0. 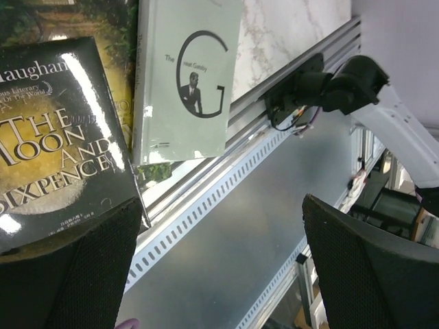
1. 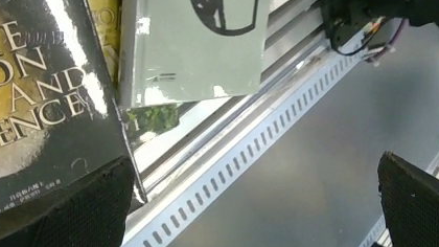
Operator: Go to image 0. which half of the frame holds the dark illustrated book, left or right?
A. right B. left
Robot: B
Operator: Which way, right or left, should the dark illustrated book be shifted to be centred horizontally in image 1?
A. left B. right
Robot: B
